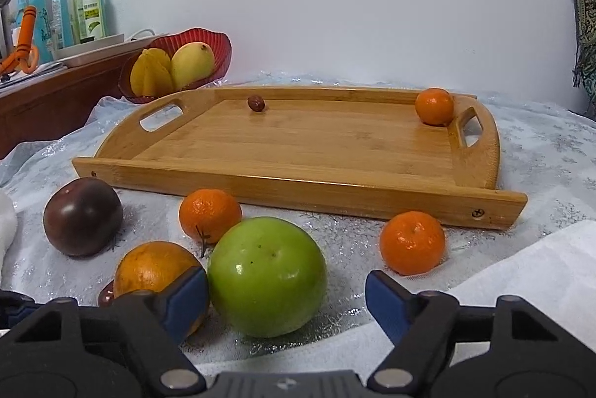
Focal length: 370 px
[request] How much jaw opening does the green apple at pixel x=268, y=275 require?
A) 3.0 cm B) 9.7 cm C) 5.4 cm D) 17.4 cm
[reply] C) 5.4 cm
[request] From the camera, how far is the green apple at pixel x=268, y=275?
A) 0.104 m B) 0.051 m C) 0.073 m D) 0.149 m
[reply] D) 0.149 m
